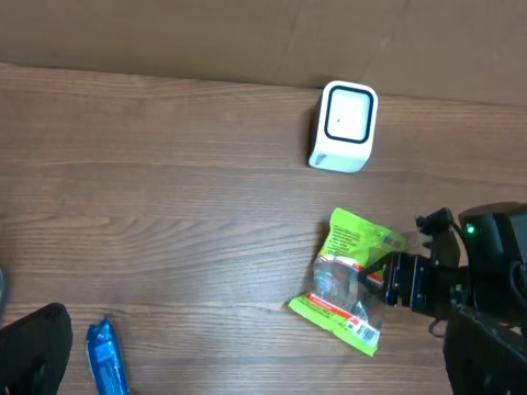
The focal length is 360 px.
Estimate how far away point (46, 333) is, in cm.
7.9
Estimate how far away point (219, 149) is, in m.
0.58
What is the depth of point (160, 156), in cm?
56.7
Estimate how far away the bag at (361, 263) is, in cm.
54.9
